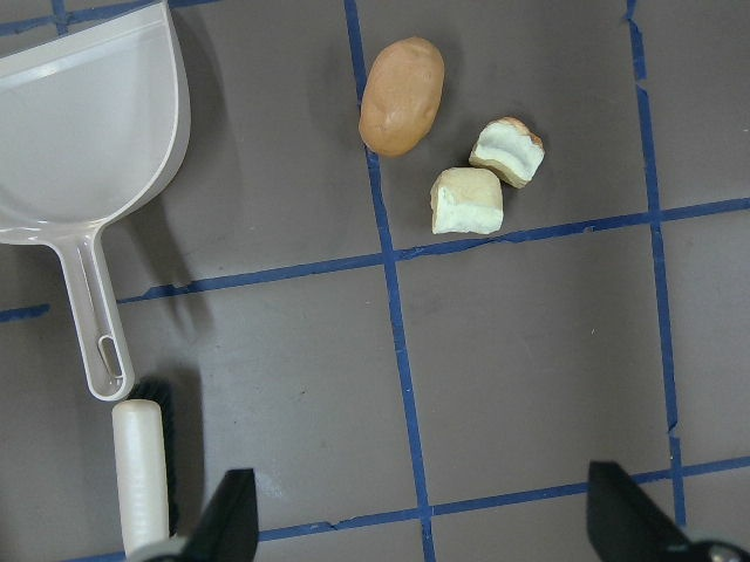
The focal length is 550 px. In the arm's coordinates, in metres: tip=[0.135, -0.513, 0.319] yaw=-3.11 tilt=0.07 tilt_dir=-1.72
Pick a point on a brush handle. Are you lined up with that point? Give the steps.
Brush handle: pixel (136, 418)
Where the gripper would land: (387, 331)
Error right in the picture ≈ -0.202 m
Error up in the picture ≈ -0.059 m
Picture right, in the arm's axes = (cos(yaw), sin(yaw)) = (cos(-3.11), sin(-3.11)) = (-1.000, -0.032)
Picture up, in the arm's axes = (-sin(yaw), cos(yaw)) = (0.032, -1.000)
Move = error right · picture right + error up · picture up = -0.202 · (-1.000, -0.032) + (-0.059) · (0.032, -1.000) = (0.200, 0.065) m
New position = tip + move = (0.135, -0.513) + (0.200, 0.065) = (0.335, -0.448) m
Length of the move = √(0.200² + 0.065²) = 0.210 m
Lined up (within 0.02 m)? 0.210 ≥ 0.02, so no
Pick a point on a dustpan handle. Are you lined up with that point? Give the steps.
Dustpan handle: pixel (108, 365)
Where the gripper would land: (387, 331)
Error right in the picture ≈ -0.208 m
Error up in the picture ≈ -0.010 m
Picture right, in the arm's axes = (cos(yaw), sin(yaw)) = (cos(-3.11), sin(-3.11)) = (-1.000, -0.032)
Picture up, in the arm's axes = (-sin(yaw), cos(yaw)) = (0.032, -1.000)
Move = error right · picture right + error up · picture up = -0.208 · (-1.000, -0.032) + (-0.010) · (0.032, -1.000) = (0.208, 0.017) m
New position = tip + move = (0.135, -0.513) + (0.208, 0.017) = (0.343, -0.496) m
Length of the move = √(0.208² + 0.017²) = 0.209 m
Lined up (within 0.02 m)? 0.209 ≥ 0.02, so no
